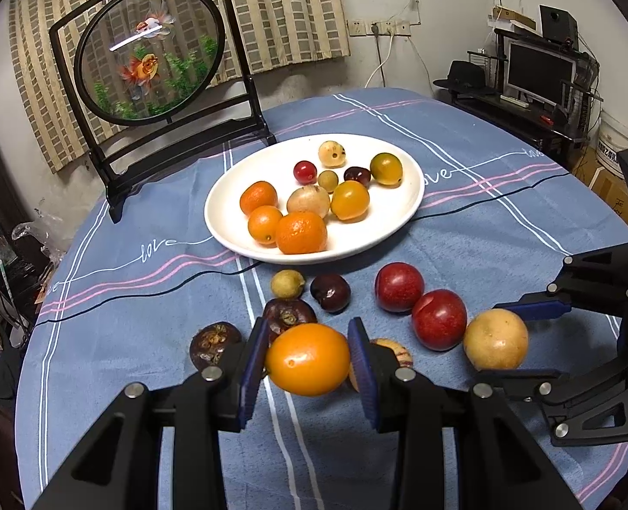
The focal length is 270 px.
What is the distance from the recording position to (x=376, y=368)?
0.272ft

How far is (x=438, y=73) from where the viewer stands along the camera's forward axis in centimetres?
106.4

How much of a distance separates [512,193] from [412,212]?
0.178 metres

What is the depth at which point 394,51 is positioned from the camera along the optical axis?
95.7 cm

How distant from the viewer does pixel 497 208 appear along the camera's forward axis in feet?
0.837

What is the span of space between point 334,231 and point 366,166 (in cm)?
13.2

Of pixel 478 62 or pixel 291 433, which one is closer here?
pixel 291 433

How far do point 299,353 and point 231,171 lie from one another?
1.008 ft

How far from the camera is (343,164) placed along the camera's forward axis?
35.8 centimetres

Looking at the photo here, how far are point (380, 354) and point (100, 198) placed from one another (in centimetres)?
70.3

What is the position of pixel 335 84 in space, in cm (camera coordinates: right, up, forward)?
(10.1, 77.6, 103.0)

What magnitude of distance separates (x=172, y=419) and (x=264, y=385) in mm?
121

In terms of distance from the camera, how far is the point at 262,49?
30.59 inches

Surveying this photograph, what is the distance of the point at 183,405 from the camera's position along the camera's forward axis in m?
0.060

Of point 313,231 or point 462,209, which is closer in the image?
point 313,231

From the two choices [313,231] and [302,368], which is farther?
[313,231]

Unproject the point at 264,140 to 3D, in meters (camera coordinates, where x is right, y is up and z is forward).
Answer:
(-0.094, 0.221, 0.473)

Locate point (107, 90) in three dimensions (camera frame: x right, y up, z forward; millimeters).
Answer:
(-381, 308, 305)

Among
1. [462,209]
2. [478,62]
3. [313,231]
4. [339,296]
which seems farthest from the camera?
[478,62]

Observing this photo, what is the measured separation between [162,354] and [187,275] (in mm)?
88

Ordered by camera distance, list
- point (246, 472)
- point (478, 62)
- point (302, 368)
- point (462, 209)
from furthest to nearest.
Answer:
1. point (478, 62)
2. point (462, 209)
3. point (246, 472)
4. point (302, 368)

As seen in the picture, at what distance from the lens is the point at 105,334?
0.216 m

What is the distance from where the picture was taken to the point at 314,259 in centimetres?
21.0
